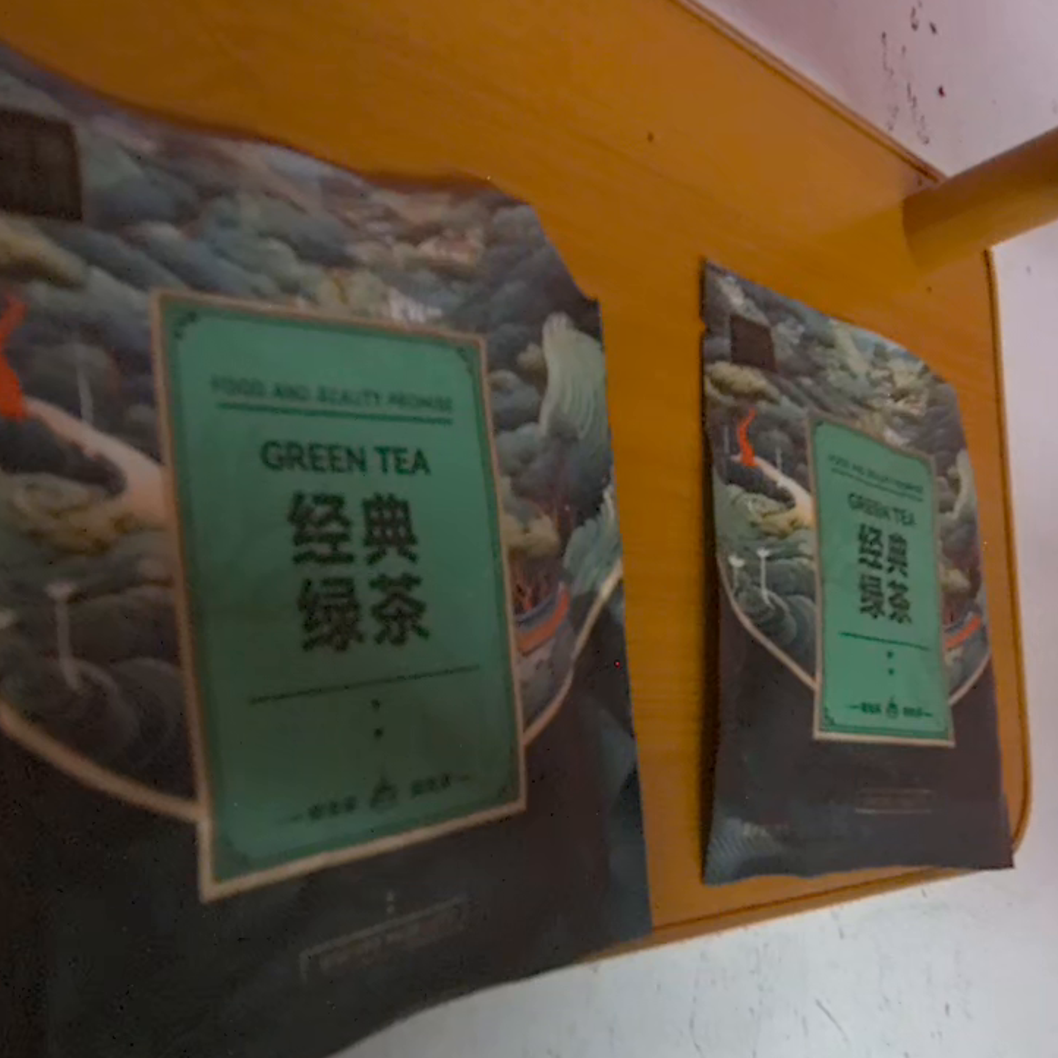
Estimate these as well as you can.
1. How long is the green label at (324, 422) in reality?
The physical length of the green label at (324, 422) comes to roughly 0.051 metres.
